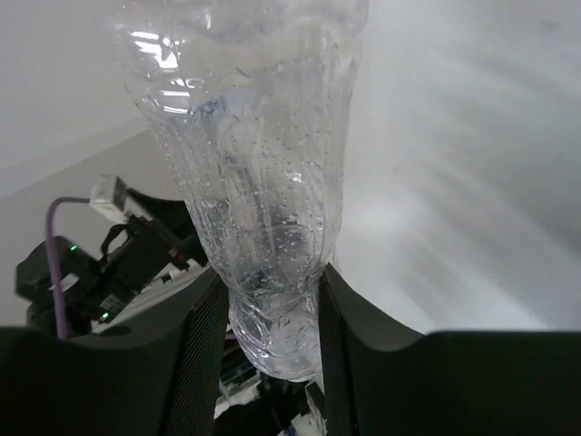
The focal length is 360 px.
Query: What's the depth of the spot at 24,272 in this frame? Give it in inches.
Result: About 14.8 inches.
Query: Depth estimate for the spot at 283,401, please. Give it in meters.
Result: The camera is 2.069 meters from the spot at 283,401.
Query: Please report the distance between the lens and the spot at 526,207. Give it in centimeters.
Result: Somewhere near 16.2 centimeters.
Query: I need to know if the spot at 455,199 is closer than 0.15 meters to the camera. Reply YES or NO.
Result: NO
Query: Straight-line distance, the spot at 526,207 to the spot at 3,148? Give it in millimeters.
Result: Around 706 millimeters, point to point.
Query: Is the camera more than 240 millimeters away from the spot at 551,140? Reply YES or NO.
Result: NO
